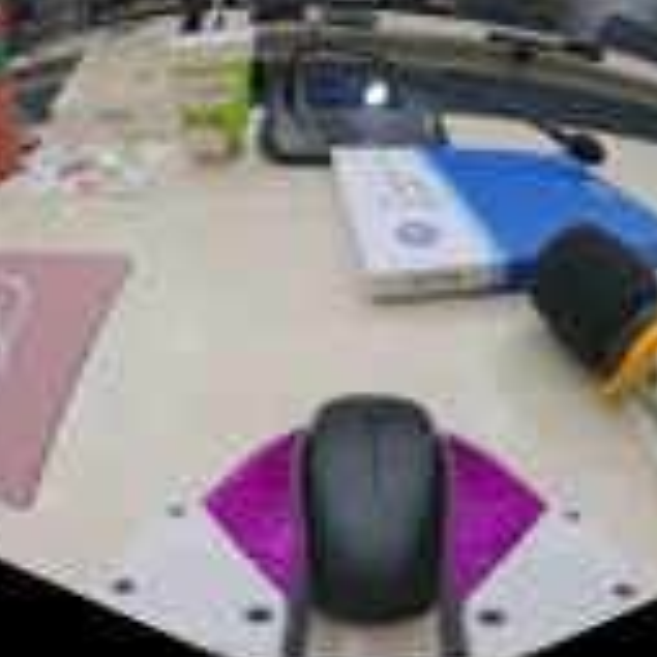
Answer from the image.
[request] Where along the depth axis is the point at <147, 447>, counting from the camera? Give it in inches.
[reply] It's about 8.3in away.
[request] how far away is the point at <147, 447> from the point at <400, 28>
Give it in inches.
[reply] Straight line: 62.0in.
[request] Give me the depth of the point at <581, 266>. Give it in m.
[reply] Maybe 0.219m.
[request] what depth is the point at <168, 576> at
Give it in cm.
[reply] 8.2cm or so.
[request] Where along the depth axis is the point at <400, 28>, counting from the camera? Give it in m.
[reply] Looks like 1.302m.
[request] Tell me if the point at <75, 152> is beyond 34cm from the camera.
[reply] Yes
